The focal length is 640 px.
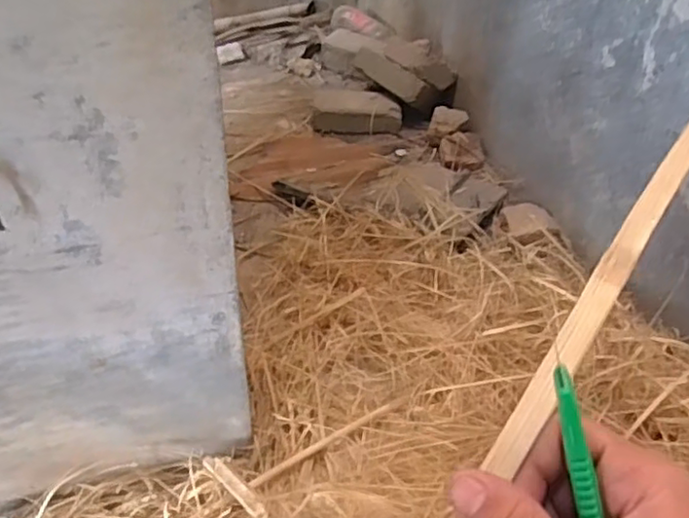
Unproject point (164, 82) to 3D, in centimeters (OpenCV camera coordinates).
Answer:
(-13.8, -13.6, 49.2)

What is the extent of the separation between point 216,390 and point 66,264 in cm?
27.4

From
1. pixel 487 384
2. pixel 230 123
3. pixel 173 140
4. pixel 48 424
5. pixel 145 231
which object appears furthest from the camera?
pixel 230 123

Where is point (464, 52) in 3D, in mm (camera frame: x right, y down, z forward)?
(271, -466, 1445)

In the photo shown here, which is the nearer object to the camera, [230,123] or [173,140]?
[173,140]

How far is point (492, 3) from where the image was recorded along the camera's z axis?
1.29 metres

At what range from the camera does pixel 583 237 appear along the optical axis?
3.972ft

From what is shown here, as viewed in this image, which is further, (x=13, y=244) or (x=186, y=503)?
(x=186, y=503)

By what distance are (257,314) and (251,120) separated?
620mm

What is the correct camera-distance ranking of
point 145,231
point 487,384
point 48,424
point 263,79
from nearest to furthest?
1. point 145,231
2. point 48,424
3. point 487,384
4. point 263,79

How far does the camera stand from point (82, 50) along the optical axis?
457 mm

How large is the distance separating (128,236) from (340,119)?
979mm

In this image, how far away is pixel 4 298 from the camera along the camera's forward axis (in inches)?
22.65

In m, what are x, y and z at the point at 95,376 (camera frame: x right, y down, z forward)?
(-0.267, 0.126, 0.688)

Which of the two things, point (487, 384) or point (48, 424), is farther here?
point (487, 384)

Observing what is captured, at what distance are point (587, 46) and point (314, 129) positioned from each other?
62.8 centimetres

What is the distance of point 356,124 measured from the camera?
1.50m

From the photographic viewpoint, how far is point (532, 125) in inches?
50.07

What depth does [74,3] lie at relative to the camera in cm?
43.5

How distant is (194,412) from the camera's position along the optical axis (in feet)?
2.62

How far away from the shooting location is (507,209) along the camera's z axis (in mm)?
1282

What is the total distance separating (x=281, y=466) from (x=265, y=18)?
54.19 inches

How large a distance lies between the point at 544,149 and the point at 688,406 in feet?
1.96
